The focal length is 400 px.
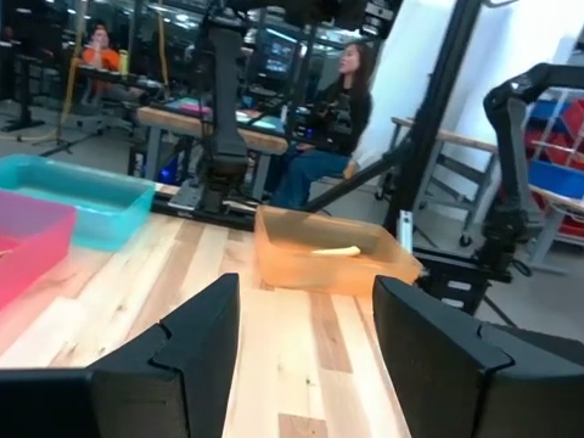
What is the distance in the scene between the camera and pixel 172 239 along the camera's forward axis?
66.2 centimetres

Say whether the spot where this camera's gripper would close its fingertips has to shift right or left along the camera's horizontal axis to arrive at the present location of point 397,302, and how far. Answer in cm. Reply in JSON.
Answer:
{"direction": "right", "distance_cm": 2.0}

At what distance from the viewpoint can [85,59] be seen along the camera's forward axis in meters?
3.764

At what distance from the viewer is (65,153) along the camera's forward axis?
3.519 m

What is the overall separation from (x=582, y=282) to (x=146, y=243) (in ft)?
14.584

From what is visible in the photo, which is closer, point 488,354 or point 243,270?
point 488,354

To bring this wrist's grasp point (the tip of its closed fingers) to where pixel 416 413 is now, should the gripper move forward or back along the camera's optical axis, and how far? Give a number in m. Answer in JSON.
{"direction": "back", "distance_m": 0.027}

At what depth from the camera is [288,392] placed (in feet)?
1.312

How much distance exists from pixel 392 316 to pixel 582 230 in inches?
209.24

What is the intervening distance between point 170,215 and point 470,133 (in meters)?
4.099

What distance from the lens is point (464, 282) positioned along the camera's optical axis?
841mm

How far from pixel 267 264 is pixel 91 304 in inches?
9.43

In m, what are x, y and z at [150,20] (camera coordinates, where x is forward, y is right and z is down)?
(4.136, -1.524, -2.133)

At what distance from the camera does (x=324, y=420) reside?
0.377 m

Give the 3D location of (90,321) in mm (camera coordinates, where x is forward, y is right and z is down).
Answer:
(421, -223, 114)

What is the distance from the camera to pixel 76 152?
3632mm

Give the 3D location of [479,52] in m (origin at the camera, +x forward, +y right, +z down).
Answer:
(4.024, 1.868, -1.657)

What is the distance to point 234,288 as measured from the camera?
0.095 m

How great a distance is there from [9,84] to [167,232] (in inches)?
200.90

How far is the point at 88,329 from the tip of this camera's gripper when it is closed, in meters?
0.387

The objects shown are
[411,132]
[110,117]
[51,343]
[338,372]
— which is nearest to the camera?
[51,343]

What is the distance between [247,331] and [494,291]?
3206 mm

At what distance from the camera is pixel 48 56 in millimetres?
3679

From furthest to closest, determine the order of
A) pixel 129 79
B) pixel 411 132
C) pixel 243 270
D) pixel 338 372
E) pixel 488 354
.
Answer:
pixel 129 79, pixel 411 132, pixel 243 270, pixel 338 372, pixel 488 354

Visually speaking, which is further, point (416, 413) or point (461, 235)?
point (461, 235)

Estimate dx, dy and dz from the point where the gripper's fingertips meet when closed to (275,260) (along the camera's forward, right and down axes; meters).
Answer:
(0.467, -0.029, 0.041)

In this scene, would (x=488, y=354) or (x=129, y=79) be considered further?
(x=129, y=79)
